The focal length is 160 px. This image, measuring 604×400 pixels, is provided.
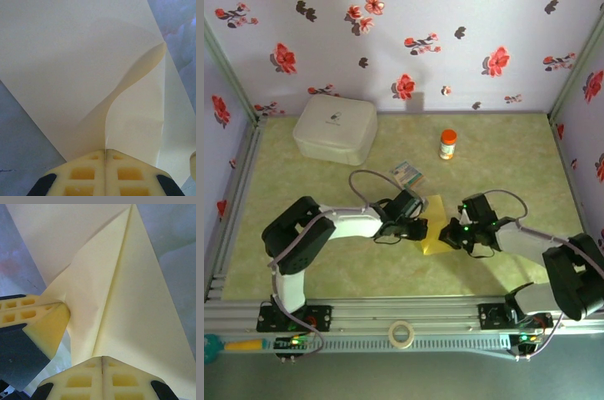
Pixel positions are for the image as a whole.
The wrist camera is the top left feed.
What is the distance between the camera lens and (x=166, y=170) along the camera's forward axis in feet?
0.389

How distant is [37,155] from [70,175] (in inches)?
0.89

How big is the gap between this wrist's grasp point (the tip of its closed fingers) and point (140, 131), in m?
0.027

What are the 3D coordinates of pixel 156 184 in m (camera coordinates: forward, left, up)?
(0.057, -0.021, -0.031)

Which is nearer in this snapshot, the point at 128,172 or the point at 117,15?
the point at 128,172

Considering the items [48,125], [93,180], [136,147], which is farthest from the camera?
[136,147]

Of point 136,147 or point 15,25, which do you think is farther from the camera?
point 136,147

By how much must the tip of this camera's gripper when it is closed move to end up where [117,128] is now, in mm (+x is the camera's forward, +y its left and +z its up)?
(4, -7, 11)

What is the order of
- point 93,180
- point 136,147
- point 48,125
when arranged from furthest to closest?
1. point 136,147
2. point 48,125
3. point 93,180

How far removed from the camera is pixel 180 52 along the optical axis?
0.119 m

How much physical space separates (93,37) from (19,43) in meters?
0.038

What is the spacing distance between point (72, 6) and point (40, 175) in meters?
0.088

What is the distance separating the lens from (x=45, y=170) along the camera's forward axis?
8.2 cm

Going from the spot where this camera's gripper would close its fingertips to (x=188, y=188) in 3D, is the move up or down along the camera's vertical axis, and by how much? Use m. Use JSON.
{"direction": "down", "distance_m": 0.046}

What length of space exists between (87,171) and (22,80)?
0.051 meters

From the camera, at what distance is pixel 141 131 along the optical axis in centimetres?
10.7

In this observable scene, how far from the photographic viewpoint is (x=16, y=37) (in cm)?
7.4

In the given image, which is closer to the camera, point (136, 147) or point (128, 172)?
point (128, 172)

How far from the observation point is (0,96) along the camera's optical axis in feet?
0.239

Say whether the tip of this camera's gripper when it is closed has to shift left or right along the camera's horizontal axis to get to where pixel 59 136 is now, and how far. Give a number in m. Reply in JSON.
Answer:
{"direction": "left", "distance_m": 0.024}

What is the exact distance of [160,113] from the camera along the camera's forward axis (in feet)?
0.372

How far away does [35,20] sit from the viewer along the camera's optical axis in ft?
0.253

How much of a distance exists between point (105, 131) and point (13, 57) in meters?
0.061

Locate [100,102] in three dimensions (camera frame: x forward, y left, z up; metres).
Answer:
(0.093, -0.002, -0.002)

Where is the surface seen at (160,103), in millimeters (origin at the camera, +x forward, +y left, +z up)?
(113, -44, -4)

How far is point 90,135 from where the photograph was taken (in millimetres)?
92
